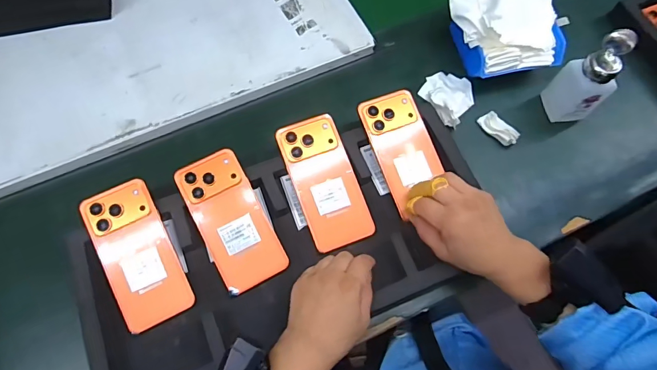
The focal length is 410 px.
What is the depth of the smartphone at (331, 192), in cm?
50.2
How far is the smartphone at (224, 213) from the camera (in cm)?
48.0
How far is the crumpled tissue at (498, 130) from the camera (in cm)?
56.6
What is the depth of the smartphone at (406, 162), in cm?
52.6
